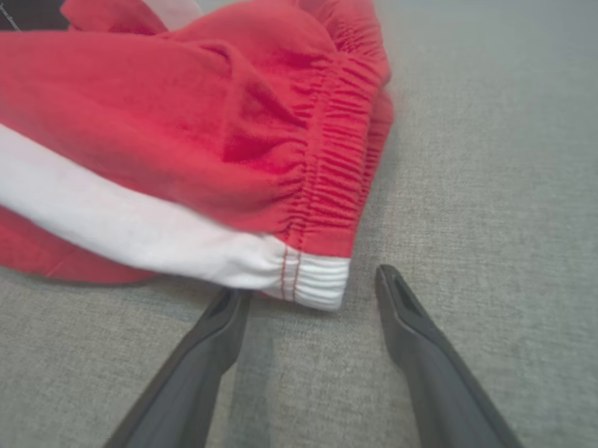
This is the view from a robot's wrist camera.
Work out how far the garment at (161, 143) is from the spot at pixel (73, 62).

Best guess: 3.9cm.

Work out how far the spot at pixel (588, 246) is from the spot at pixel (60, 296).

Best guess: 20.4cm.

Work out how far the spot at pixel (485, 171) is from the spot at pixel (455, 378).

Best guess: 8.6cm.

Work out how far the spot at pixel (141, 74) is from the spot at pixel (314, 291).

Best guess: 7.7cm.

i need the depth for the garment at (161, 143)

8.5cm from the camera.

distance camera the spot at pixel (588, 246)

The camera is 9.0cm from the spot at pixel (588, 246).

